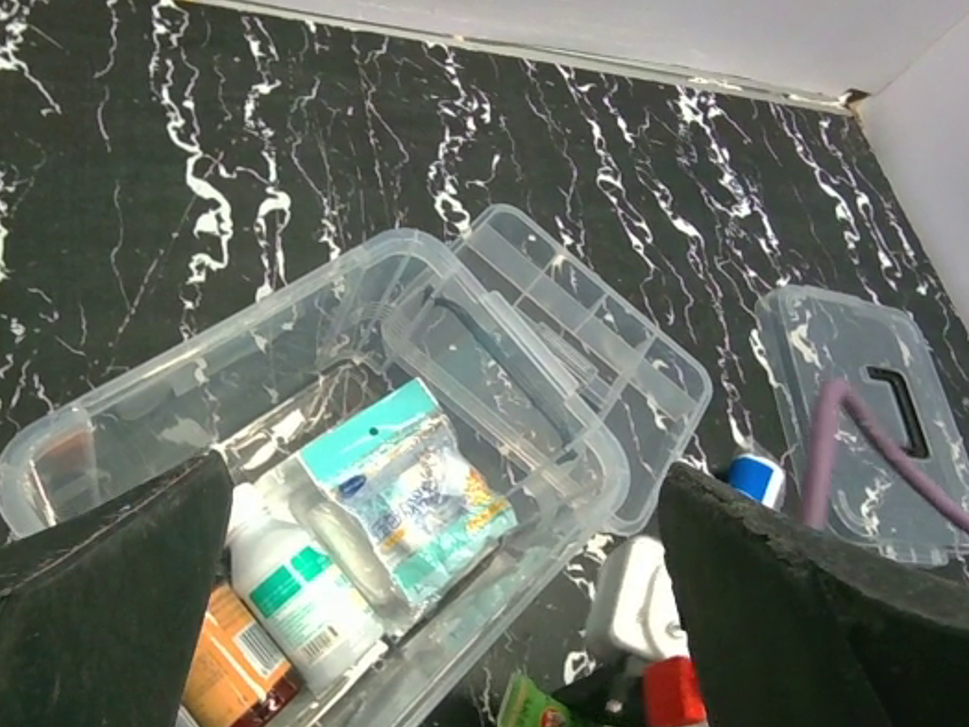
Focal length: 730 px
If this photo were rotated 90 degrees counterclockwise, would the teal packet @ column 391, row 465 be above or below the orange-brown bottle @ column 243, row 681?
Above.
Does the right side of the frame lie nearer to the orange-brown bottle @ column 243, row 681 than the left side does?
No.
